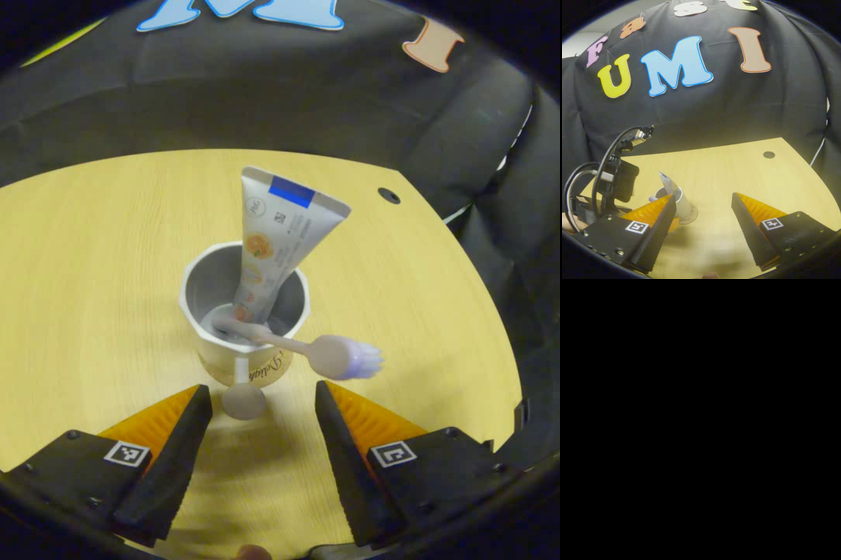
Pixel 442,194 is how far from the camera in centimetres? 38.1
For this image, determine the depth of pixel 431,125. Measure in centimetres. 27.1
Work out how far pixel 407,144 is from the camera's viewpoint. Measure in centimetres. 32.8
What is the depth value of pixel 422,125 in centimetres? 28.1
